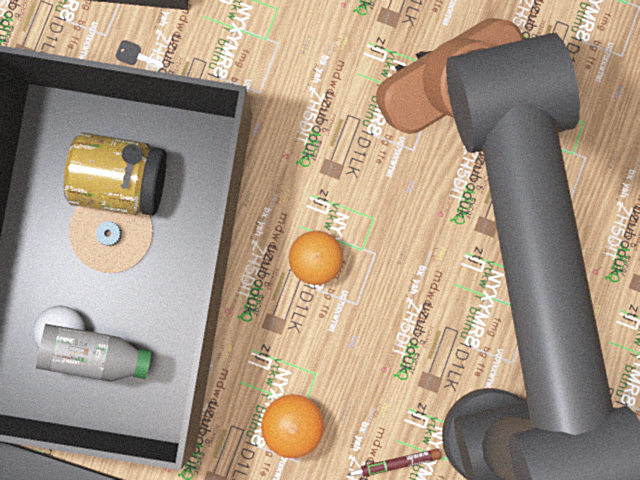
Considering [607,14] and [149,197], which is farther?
[607,14]

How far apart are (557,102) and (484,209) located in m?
0.402

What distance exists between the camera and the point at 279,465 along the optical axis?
1.298 metres

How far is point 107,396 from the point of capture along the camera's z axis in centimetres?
129.7

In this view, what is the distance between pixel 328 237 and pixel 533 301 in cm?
42.4

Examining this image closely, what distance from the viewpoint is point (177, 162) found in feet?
4.319

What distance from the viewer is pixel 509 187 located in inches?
35.83

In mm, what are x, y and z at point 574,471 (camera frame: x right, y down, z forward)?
(179, 163, 824)

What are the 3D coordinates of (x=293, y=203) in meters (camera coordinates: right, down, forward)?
(-0.030, -0.041, 1.319)

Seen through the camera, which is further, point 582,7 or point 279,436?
point 582,7

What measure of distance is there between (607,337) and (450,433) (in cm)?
21.3

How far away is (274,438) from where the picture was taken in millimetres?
1243

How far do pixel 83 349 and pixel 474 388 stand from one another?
0.432 metres

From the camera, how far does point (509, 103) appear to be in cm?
92.3

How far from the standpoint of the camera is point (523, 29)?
1.338 meters

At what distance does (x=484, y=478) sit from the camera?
3.803 ft
